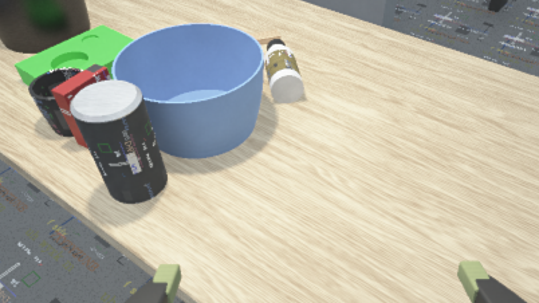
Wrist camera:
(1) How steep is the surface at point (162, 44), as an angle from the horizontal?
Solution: Approximately 85 degrees.
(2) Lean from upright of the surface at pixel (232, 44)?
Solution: Approximately 5 degrees.
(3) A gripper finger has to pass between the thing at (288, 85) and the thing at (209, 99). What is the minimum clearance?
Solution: Approximately 0.020 m.
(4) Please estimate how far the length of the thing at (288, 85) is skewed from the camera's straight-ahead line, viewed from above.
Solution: Approximately 5 degrees.
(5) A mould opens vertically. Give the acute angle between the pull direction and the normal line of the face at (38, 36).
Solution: Approximately 84 degrees.
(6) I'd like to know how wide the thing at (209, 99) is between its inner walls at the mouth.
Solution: Approximately 0.170 m.
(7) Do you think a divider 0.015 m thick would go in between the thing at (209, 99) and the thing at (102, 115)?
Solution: No.
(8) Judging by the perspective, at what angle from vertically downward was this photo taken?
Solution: Approximately 48 degrees.
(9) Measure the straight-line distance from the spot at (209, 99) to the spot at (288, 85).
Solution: Approximately 0.159 m.
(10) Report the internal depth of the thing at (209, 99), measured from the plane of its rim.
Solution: Approximately 0.091 m.
